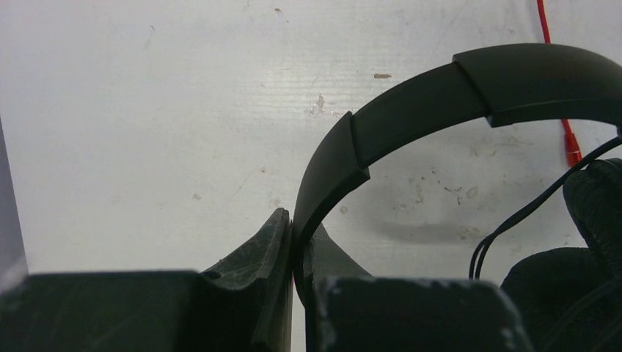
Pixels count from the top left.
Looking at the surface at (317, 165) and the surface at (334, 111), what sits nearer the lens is the surface at (317, 165).
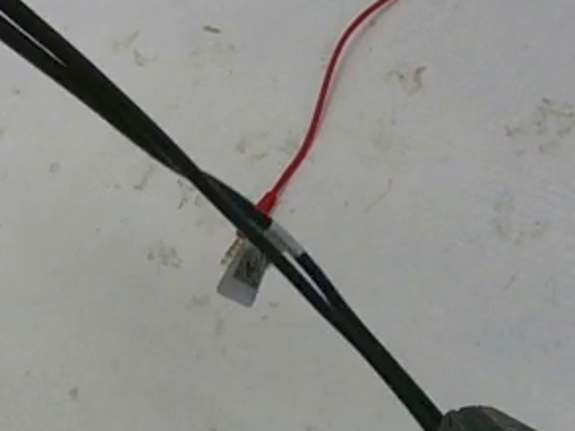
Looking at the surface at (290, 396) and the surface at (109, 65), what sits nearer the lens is the surface at (290, 396).
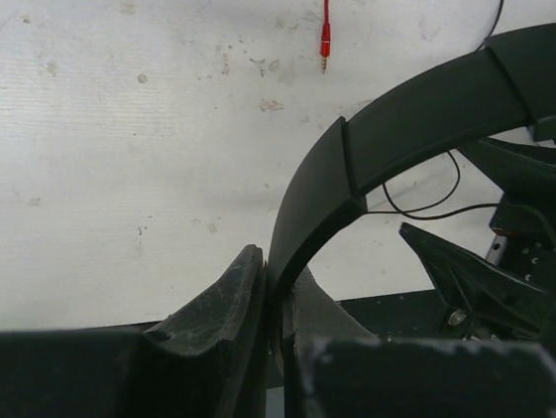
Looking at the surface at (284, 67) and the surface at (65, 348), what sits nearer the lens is the surface at (65, 348).
